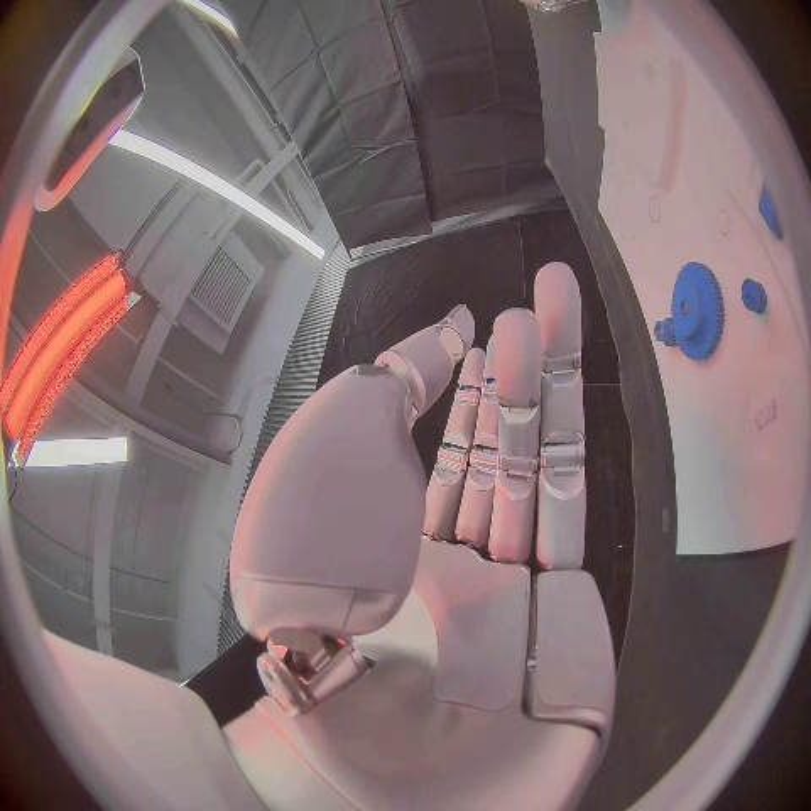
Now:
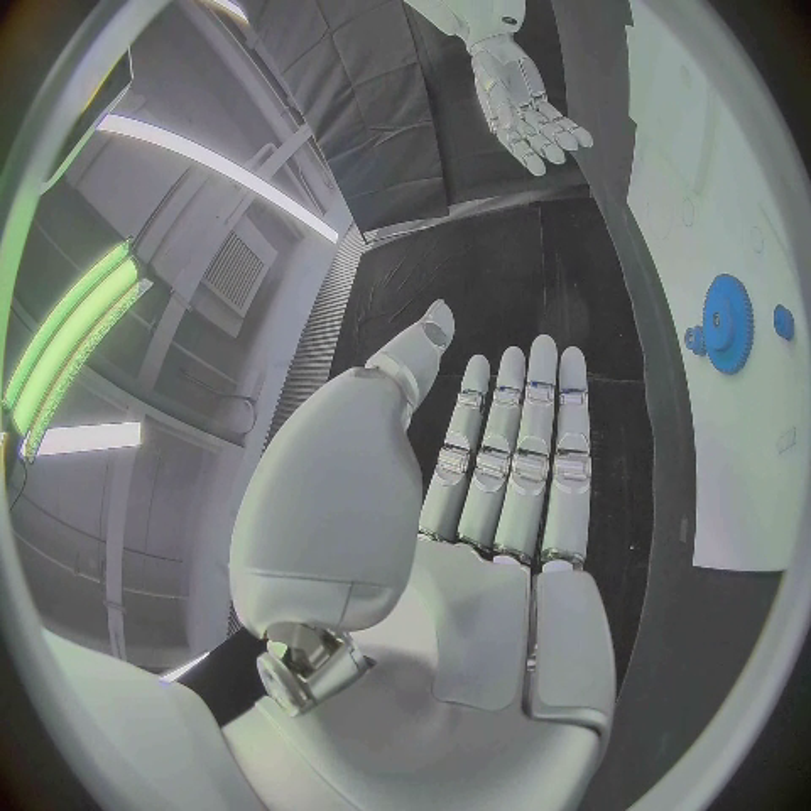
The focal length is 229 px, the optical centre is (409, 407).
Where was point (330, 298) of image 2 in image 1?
[316, 314]
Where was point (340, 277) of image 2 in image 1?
[325, 294]
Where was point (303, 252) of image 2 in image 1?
[289, 269]
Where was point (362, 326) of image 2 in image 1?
[347, 342]
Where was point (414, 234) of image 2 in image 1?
[398, 250]
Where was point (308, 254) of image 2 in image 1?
[294, 271]
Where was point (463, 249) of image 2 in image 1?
[446, 264]
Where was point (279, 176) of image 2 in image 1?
[267, 193]
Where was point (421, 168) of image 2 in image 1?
[405, 185]
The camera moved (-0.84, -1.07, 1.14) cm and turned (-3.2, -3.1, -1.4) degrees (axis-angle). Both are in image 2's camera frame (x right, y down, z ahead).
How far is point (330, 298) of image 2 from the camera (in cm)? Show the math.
Same point in image 1: (316, 314)
Lens distortion: too large to triangulate
Depth ≈ 141.4 cm
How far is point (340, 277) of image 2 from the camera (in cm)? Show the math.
Same point in image 1: (325, 294)
Lens distortion: too large to triangulate
Depth ≈ 143.8 cm
